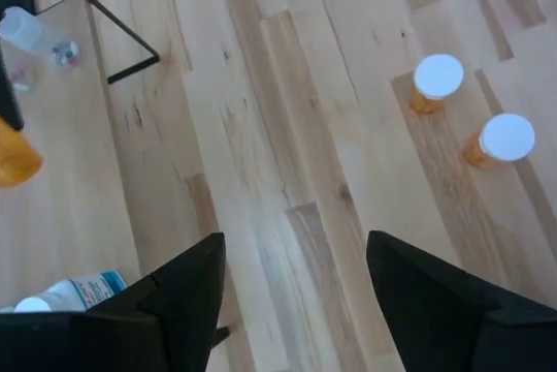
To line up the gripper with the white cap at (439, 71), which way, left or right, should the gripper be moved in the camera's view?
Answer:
right
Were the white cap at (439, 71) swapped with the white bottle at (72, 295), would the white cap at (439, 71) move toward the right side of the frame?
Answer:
no
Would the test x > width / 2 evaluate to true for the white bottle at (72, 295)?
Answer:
no
